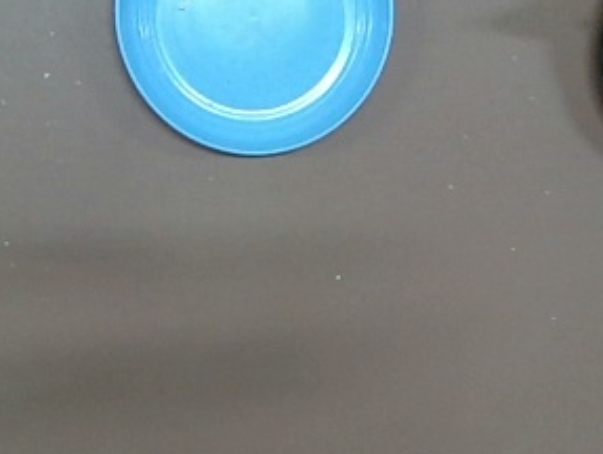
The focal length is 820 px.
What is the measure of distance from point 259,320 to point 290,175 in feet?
0.389

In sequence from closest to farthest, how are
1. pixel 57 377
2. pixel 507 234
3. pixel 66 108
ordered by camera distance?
pixel 66 108, pixel 57 377, pixel 507 234

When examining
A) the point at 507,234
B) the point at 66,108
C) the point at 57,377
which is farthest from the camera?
the point at 507,234

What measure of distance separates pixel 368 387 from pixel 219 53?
29.8 cm

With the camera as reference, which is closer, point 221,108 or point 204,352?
point 221,108

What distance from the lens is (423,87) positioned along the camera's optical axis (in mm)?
636

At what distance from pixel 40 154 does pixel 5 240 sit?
71 mm

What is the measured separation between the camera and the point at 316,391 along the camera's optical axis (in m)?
0.672

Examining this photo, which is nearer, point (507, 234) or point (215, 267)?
point (215, 267)

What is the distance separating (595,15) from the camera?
2.140 ft

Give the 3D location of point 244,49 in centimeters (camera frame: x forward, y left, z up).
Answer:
(59.4, 4.2, 13.0)

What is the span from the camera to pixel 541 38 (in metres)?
0.648

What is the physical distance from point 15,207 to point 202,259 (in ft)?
0.478

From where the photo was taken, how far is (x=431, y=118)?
2.110 ft

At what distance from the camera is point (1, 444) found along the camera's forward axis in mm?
628

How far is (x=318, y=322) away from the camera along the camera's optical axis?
25.98 inches

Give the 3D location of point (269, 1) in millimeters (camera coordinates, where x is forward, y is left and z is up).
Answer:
(590, 24, 164)

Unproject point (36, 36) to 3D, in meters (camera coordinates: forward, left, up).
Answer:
(0.570, 0.189, 0.136)

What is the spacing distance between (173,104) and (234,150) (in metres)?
0.056

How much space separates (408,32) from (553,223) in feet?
0.660

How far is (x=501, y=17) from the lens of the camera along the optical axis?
2.090 ft

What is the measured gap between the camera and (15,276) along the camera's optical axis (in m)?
0.602
